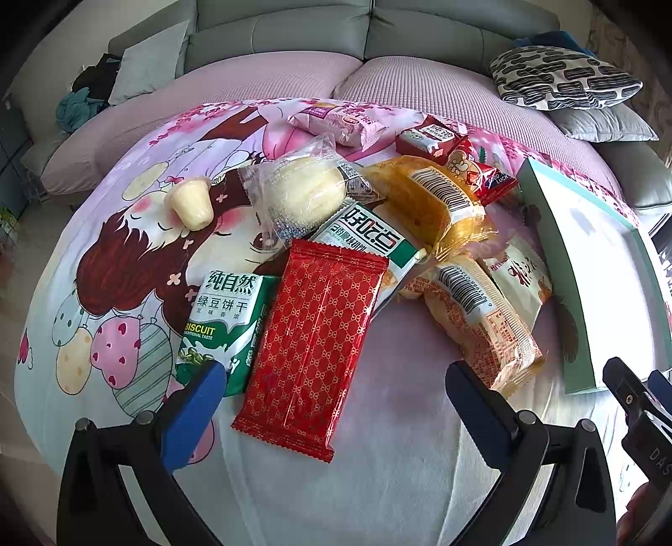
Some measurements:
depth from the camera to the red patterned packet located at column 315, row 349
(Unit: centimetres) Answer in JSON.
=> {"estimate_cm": 13.4}
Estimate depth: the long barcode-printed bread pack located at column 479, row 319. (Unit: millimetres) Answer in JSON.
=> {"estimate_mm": 115}
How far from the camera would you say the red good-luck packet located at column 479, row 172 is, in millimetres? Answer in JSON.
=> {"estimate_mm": 165}
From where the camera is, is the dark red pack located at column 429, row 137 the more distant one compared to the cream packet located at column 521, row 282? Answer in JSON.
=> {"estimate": true}
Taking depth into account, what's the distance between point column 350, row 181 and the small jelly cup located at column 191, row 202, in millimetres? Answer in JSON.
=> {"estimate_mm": 132}
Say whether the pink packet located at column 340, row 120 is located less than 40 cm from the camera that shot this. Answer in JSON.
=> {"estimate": true}
